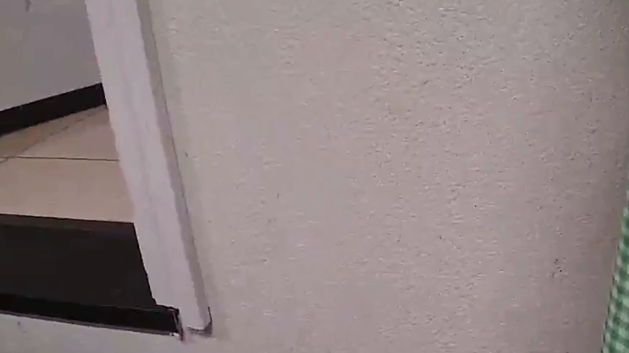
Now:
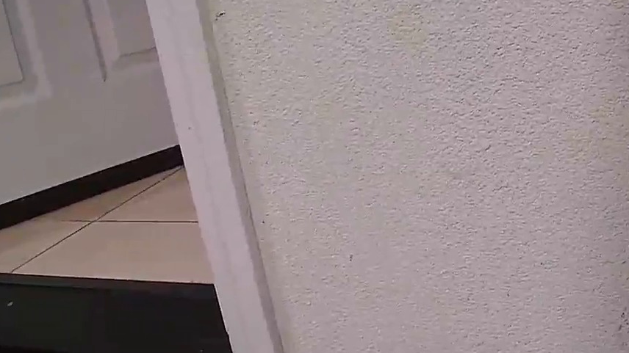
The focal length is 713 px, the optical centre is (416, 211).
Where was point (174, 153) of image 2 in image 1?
[96, 90]
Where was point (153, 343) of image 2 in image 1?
[69, 283]
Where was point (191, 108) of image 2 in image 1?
[115, 36]
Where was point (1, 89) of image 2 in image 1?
out of view
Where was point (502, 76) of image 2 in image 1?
[444, 7]
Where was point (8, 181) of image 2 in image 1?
out of view
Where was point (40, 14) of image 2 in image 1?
out of view
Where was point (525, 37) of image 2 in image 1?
out of view
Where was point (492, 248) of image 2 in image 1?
[426, 189]
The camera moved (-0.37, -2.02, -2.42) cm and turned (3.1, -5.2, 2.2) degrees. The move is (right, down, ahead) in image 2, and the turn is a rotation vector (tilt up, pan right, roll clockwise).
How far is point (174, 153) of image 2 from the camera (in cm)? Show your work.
Same point in image 1: (96, 90)
Lens distortion: too large to triangulate
Estimated depth ≈ 146.4 cm
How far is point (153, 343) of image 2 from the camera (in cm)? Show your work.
Same point in image 1: (69, 283)
Lens distortion: too large to triangulate
Estimated depth ≈ 82.7 cm
